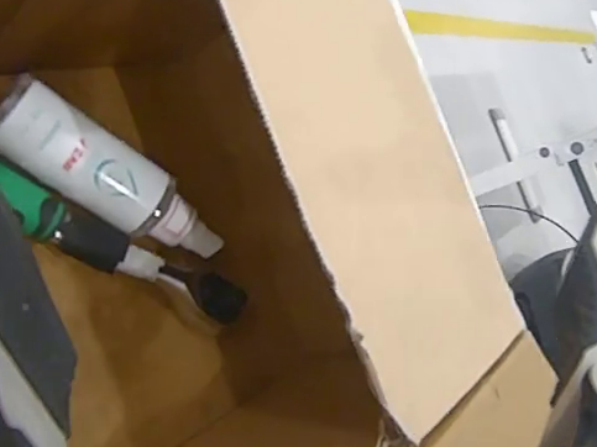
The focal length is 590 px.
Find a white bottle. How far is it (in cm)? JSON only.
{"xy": [35, 129], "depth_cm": 27.5}
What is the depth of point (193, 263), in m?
0.360
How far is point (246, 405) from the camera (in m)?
0.342
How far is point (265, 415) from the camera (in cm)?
31.2
